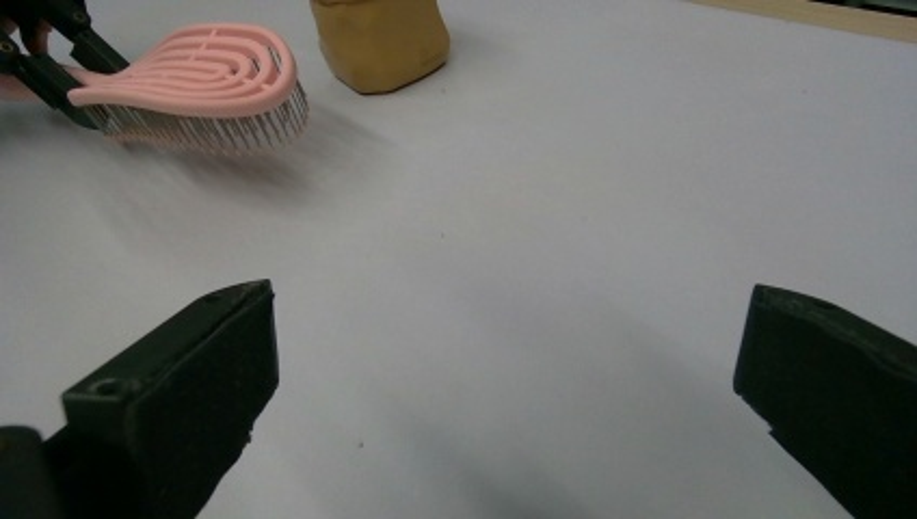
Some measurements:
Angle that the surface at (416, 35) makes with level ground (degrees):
87
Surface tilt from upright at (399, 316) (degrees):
90
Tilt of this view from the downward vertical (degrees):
41
